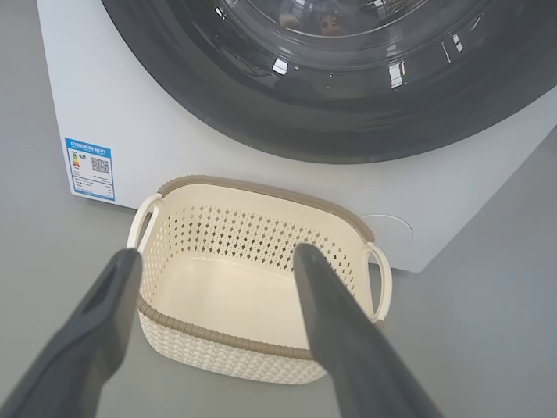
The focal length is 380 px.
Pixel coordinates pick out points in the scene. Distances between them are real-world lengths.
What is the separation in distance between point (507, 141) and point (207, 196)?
1.183 feet

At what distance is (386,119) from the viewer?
0.394 meters

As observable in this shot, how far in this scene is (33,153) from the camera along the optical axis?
24.07 inches

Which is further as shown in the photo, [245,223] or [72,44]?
[245,223]

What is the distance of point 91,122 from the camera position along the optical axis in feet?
1.498

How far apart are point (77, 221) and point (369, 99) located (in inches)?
17.63

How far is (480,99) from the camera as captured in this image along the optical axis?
371mm

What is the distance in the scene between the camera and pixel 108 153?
1.612 ft

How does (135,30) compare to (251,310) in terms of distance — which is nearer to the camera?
(135,30)

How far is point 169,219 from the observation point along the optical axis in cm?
49.4

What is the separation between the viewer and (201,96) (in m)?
0.390

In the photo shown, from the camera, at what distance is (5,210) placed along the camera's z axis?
1.722 ft

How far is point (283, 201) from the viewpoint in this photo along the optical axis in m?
0.519

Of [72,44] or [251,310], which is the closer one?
[72,44]

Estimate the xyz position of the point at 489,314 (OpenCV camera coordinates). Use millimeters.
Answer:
(326, 164, 644)

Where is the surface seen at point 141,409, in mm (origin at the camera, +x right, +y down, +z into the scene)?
(-153, 223, 416)

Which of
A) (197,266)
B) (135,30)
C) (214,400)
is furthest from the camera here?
(197,266)

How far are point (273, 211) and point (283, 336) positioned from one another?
166 mm

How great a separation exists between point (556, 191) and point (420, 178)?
0.667m

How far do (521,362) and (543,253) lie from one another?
0.924 ft

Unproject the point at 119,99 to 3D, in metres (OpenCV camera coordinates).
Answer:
(-0.190, -0.131, 0.431)

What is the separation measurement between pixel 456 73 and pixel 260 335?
1.231 ft

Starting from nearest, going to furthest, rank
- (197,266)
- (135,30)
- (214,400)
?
(135,30), (214,400), (197,266)
